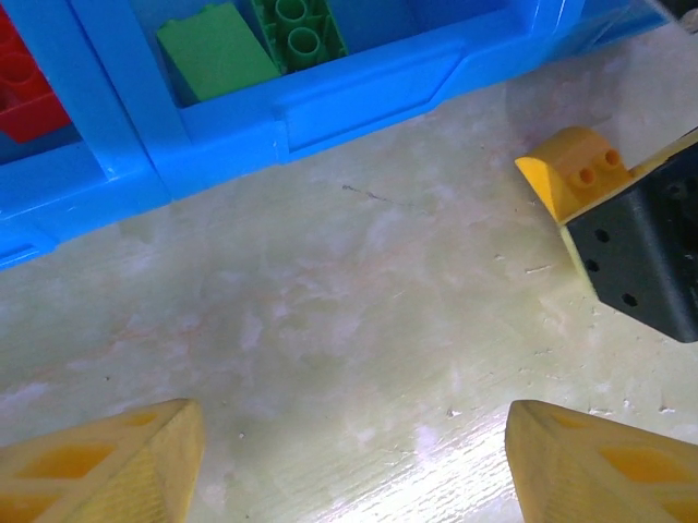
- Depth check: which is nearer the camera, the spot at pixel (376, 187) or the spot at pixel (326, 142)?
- the spot at pixel (326, 142)
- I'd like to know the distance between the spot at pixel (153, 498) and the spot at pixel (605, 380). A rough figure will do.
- 199 millimeters
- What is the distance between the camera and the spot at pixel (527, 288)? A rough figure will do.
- 199 millimeters
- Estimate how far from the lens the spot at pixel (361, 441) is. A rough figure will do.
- 171 millimeters
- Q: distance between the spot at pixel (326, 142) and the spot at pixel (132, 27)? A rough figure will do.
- 80 millimeters
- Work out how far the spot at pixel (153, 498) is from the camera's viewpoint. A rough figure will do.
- 69 millimeters
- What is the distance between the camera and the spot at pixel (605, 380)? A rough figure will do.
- 197 millimeters
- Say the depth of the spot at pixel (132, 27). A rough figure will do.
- 97 millimeters
